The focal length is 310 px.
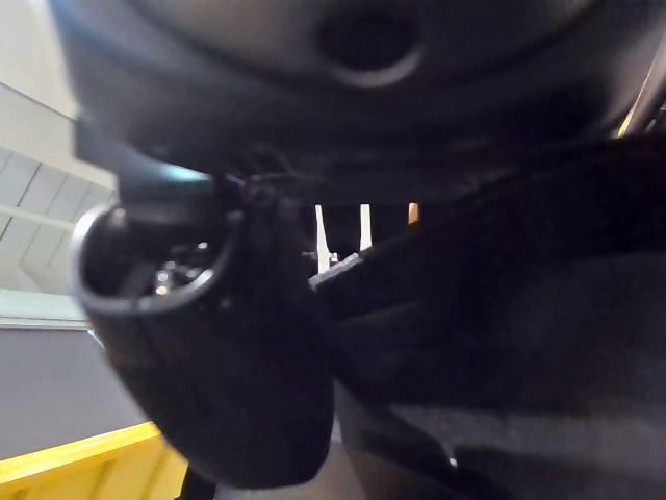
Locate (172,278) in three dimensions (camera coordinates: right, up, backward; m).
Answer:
(-0.028, -0.004, -0.052)

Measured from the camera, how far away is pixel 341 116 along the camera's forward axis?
0.152 ft

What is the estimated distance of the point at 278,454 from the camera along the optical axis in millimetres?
62

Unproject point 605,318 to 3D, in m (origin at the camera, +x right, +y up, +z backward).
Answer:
(0.044, -0.010, -0.052)

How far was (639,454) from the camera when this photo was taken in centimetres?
4.7

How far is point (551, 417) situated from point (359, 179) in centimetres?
5.2

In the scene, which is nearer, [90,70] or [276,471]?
[90,70]

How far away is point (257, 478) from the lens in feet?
0.205

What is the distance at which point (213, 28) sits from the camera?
0.039 m

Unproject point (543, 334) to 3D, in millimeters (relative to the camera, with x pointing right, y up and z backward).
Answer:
(36, -14, -56)

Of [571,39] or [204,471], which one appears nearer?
[571,39]

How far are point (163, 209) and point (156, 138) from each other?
0.011 m

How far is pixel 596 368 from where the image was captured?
2.04 inches

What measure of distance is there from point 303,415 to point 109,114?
62 millimetres

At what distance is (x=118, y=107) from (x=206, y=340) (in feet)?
0.125

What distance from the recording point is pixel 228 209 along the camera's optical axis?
5.4 centimetres

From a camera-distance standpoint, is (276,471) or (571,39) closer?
(571,39)

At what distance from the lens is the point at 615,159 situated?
1.99 inches

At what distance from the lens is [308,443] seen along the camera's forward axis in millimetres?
65

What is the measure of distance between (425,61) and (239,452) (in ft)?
0.239
